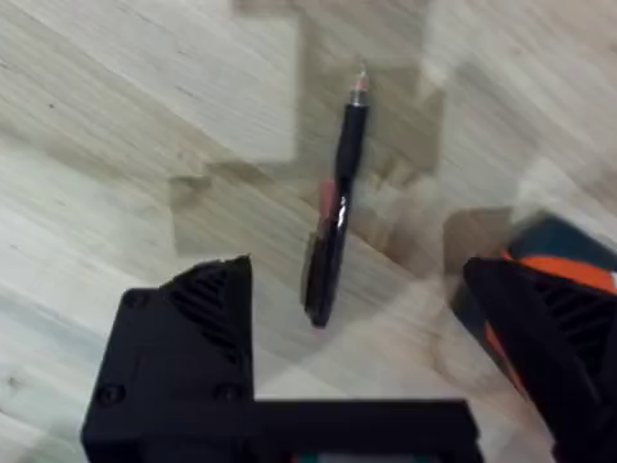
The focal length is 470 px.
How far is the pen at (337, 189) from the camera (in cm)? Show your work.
Physical span ≈ 14.0 cm
Edges: (312, 325), (360, 71)
Apparent span = sqrt((360 - 312)^2 + (325 - 71)^2) = 258 px
Distance = focal length * physical span / apparent span = 470 * 14.0 / 258 = 25.5 cm
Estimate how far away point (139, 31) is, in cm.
21.1
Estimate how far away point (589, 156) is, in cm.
24.4
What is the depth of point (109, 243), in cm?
25.5
